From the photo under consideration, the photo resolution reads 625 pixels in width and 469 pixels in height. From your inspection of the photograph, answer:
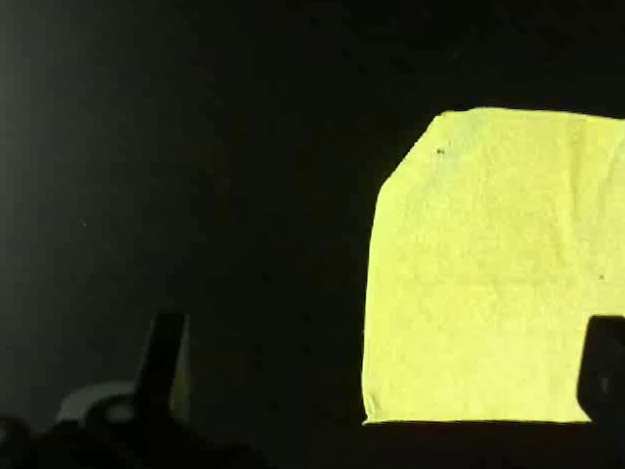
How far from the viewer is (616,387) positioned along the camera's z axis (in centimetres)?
15.1

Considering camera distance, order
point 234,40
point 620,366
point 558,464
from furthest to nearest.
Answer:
point 558,464 → point 234,40 → point 620,366

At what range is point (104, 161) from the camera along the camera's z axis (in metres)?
0.60

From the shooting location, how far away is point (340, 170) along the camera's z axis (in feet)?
2.09

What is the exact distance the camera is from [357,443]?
0.74m

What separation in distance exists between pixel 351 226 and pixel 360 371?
0.495ft

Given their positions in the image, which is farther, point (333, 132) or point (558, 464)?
point (558, 464)

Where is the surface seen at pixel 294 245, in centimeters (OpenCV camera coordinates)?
(-1.7, 1.0, 65.7)

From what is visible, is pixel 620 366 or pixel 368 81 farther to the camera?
pixel 368 81

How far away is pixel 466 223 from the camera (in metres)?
0.67

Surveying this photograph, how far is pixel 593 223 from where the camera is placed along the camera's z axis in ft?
2.23

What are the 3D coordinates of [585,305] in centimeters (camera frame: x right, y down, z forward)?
(25.3, 6.6, 71.0)

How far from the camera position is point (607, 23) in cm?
61.9

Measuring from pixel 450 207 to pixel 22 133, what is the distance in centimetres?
37.1

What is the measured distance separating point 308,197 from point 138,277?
0.17 metres

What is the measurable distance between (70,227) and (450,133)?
33.6 centimetres

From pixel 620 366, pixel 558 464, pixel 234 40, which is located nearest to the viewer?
pixel 620 366

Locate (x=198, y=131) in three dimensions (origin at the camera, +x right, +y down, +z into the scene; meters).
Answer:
(-0.096, -0.086, 0.607)

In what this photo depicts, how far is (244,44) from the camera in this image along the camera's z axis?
0.59 m

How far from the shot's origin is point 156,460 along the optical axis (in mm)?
100

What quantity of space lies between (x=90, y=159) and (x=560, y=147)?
15.74 inches

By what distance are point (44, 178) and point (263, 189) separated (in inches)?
7.34
